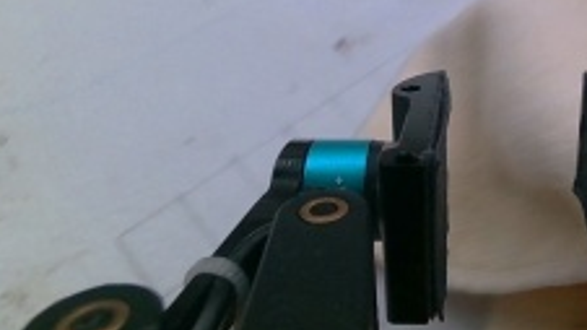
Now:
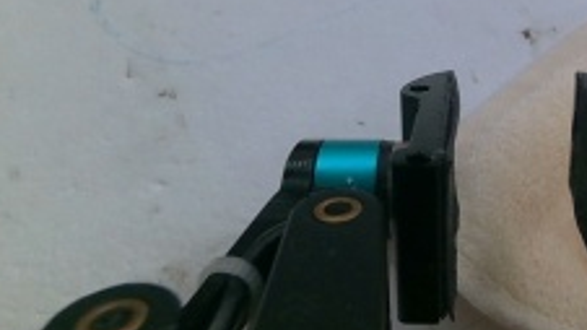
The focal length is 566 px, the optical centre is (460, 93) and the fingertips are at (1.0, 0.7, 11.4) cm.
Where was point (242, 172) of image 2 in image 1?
[80, 201]
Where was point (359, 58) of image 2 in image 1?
[190, 85]
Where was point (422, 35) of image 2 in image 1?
[247, 57]
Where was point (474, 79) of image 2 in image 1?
[294, 89]
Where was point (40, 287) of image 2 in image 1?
out of view
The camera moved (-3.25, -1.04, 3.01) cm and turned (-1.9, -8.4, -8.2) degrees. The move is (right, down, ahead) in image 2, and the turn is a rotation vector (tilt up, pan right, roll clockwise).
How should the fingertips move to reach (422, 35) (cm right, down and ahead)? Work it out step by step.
Same point in image 1: (247, 57)
Lens distortion: small
With the camera's turn undone = (247, 57) rotated by (1.9, 8.4, 8.2) degrees = (345, 17)
Parallax in x = 345 - 422 = -77 px
Pixels from centre = 345 - 460 = -115 px
Depth = (focal length × move right - pixels from centre × move ahead) / parallax = (566 × (-3.25) - (-115) × 3.01) / (-77) = (-1839.5 - (-346.15)) / (-77) = -1493.35 / (-77) = 19.4 cm
Right of the camera = (x - centre x) × depth / focal length = (422 - 460) × 19.4 / 566 = -1.3 cm
Down from the camera = (y - centre y) × depth / focal length = (35 - 93) × 19.4 / 566 = -2.0 cm
Offset = (right, down, depth) - fingertips = (-1.3, -2.0, 19.4) - (1.0, 0.7, 11.4) = (-2.3, -2.7, 8.0) cm
Would closing now pinch that exact spot? no
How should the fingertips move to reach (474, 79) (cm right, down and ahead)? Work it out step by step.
Same point in image 1: (294, 89)
Lens distortion: small
With the camera's turn undone = (294, 89) rotated by (1.9, 8.4, 8.2) degrees = (384, 54)
Parallax in x = 384 - 474 = -90 px
Pixels from centre = 384 - 460 = -76 px
Depth = (focal length × move right - pixels from centre × move ahead) / parallax = (566 × (-3.25) - (-76) × 3.01) / (-90) = (-1839.5 - (-228.76)) / (-90) = -1610.74 / (-90) = 17.9 cm
Right of the camera = (x - centre x) × depth / focal length = (474 - 460) × 17.9 / 566 = 0.4 cm
Down from the camera = (y - centre y) × depth / focal length = (79 - 93) × 17.9 / 566 = -0.4 cm
Offset = (right, down, depth) - fingertips = (0.4, -0.4, 17.9) - (1.0, 0.7, 11.4) = (-0.6, -1.1, 6.5) cm
Would closing now pinch that exact spot? no
